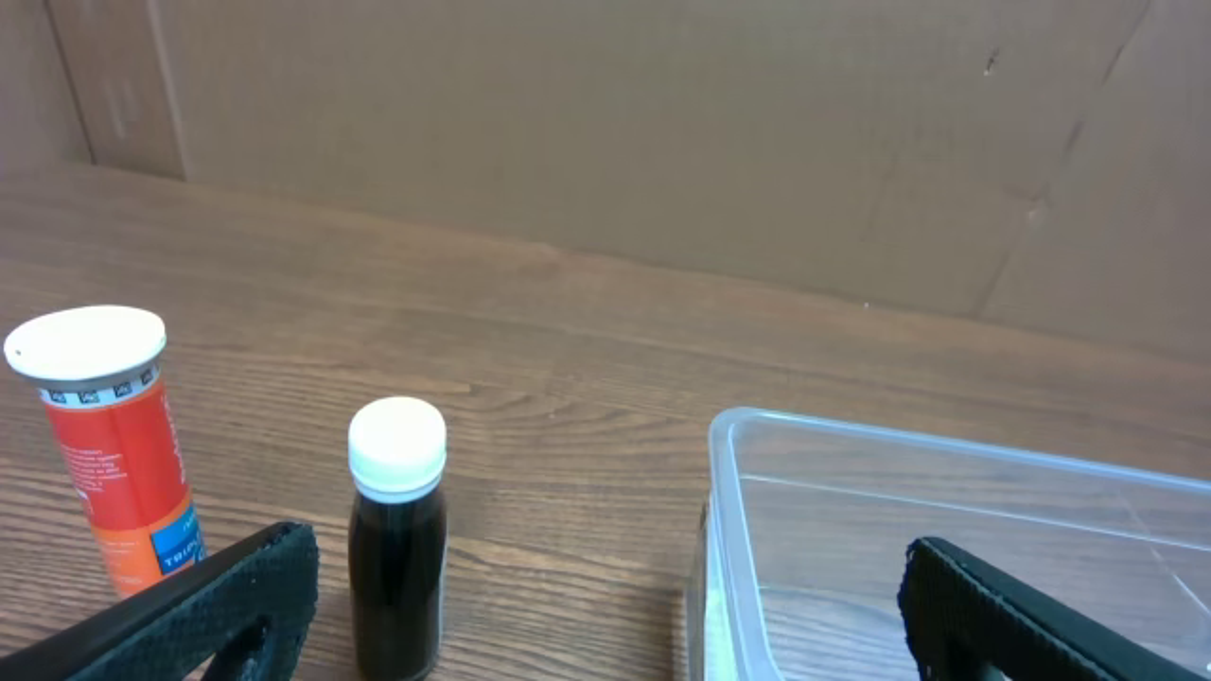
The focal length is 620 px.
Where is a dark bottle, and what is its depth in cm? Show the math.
Position in the image: (398, 428)
Edges: (349, 539), (445, 539)
Span in the image = 445 - 349 = 96 px
True span ≈ 3.0 cm
Depth = focal length * true span / span in the image = 620 * 3.0 / 96 = 19.4 cm
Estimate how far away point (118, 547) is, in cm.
18.9
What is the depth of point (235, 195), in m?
0.592
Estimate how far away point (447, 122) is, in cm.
54.8
